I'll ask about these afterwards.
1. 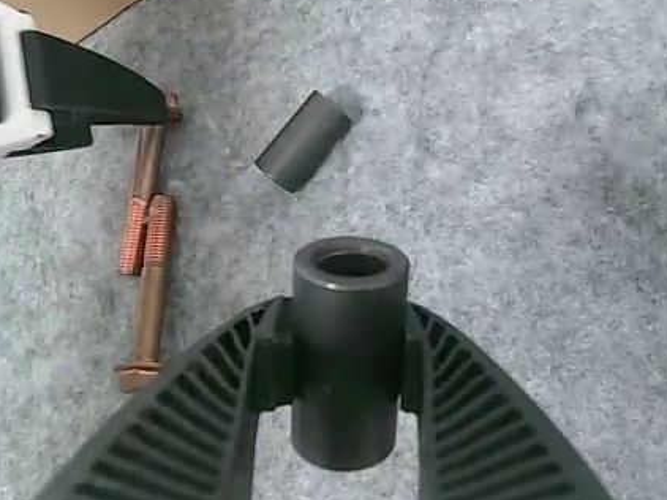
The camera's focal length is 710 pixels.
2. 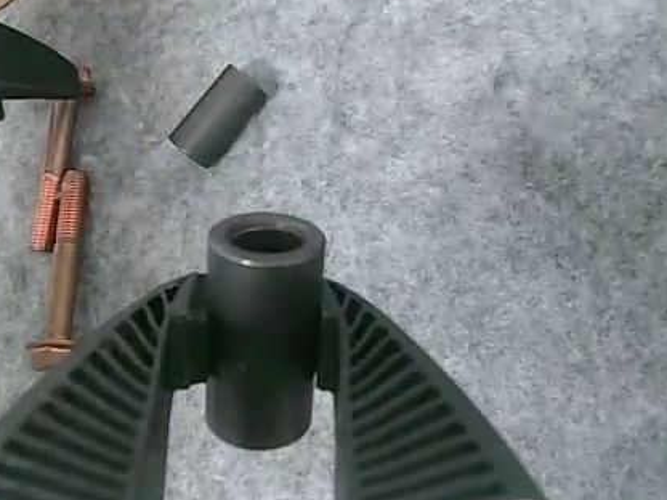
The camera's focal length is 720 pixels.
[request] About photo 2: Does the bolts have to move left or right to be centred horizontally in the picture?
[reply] right
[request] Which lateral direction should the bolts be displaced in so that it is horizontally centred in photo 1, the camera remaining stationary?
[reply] right
